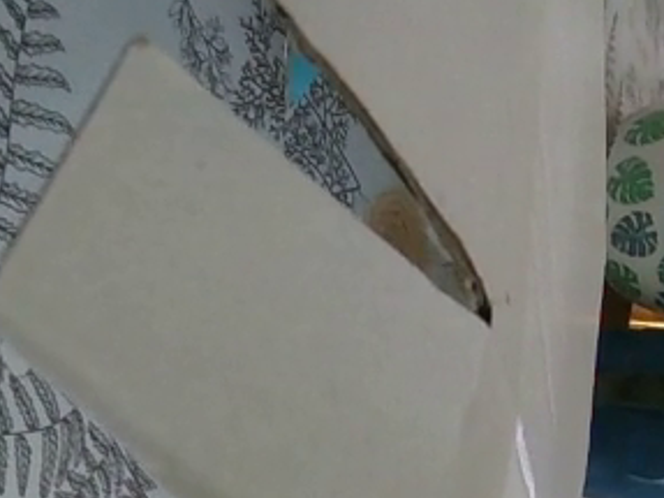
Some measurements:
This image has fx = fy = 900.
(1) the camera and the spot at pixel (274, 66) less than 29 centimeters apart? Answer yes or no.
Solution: yes
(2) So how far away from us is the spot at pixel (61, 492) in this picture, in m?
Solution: 0.175
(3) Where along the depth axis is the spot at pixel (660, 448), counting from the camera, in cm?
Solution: 36.6
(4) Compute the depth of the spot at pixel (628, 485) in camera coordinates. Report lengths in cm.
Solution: 38.2
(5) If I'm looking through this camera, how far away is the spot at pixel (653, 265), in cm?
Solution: 39.4
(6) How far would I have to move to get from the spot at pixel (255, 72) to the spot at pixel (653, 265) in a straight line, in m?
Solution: 0.241
